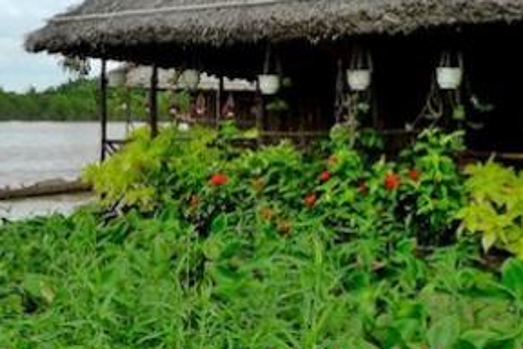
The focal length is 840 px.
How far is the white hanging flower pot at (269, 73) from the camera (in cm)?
600.8
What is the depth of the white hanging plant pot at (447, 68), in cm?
502.0
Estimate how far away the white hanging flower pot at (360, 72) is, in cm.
542.2
